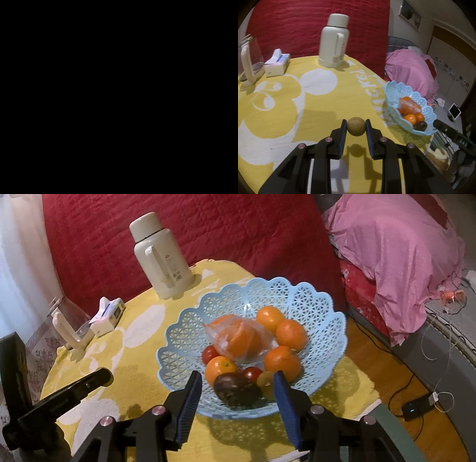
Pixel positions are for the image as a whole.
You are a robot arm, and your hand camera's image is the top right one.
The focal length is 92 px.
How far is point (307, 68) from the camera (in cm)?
32.6
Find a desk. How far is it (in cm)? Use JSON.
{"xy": [321, 119], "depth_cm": 18.8}
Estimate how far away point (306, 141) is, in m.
0.141
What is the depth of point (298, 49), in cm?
61.0
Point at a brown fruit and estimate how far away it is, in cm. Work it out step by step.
Location: (356, 126)
Opposite edges: (356, 116), (356, 136)
Apparent span = 136 - 116 = 20 px
Real span ≈ 2.6 cm
Depth = focal length · real span / apparent span = 92 · 2.6 / 20 = 12.0 cm
